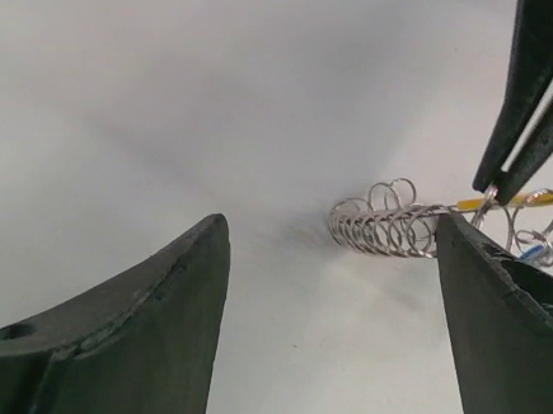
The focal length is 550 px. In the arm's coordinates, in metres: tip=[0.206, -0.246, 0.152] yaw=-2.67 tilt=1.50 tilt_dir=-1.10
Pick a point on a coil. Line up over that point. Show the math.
Coil: pixel (382, 224)
Spot straight below the gripper: (327, 369)
Offset right in the picture ≈ 0.028 m
Offset up in the picture ≈ 0.073 m
Picture right, in the arm's axes = (cos(yaw), sin(yaw)) = (cos(-2.67), sin(-2.67)) = (-0.891, -0.454)
Picture up, in the arm's axes = (-sin(yaw), cos(yaw)) = (0.454, -0.891)
Move = offset right × picture right + offset up × picture up = 0.028 × (-0.891, -0.454) + 0.073 × (0.454, -0.891) = (0.008, -0.078) m
Target = tip + move = (0.206, -0.246) + (0.008, -0.078) = (0.214, -0.324) m
Length of the move = √(0.008² + (-0.078)²) = 0.078 m
Lined up before moving (within 0.02 m)? 0.078 ≥ 0.02, so no
